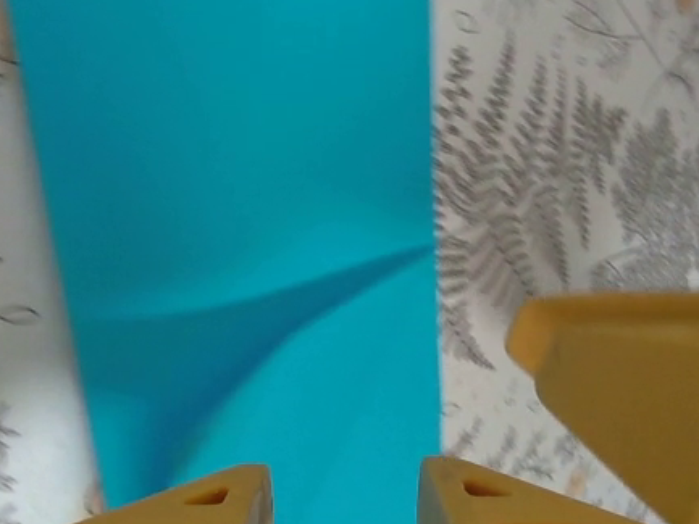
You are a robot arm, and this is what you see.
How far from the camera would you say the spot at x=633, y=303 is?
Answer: 16.3 cm
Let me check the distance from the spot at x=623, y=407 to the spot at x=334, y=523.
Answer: 8.5 cm
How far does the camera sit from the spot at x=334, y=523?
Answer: 16.4 cm
